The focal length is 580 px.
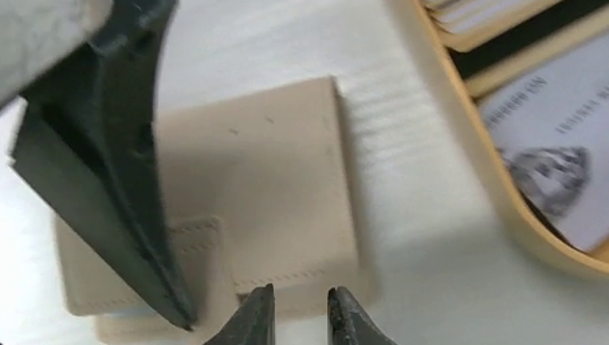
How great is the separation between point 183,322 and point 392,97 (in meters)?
0.10

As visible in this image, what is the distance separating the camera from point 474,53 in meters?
0.19

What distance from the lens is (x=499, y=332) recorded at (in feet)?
0.60

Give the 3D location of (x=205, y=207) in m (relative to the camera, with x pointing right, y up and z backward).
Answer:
(-0.033, -0.012, -0.192)

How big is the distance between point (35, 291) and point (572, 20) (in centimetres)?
21.4

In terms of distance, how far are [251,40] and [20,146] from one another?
9.8cm

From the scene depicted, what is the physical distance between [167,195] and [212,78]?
0.05 meters

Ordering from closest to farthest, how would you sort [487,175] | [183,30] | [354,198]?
1. [487,175]
2. [354,198]
3. [183,30]

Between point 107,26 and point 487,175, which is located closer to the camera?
point 107,26

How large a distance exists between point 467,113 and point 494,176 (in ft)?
0.06

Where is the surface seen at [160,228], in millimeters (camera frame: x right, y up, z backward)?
(-39, -16, -158)

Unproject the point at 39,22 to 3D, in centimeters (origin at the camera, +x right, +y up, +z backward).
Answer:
(-4.2, 2.3, -9.3)

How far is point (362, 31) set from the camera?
0.22 meters

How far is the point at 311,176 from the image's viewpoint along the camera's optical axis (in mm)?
188

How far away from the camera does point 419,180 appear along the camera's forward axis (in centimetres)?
20.0

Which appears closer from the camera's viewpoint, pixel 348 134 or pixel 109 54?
pixel 109 54

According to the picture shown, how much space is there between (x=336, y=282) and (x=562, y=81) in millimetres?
95

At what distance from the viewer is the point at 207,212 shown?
0.628 ft

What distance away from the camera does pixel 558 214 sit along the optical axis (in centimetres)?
17.4

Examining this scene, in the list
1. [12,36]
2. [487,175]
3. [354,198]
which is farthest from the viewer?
[354,198]

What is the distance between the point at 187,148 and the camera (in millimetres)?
200

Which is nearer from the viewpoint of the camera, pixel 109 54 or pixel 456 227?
pixel 109 54

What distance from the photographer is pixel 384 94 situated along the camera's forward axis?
0.686ft
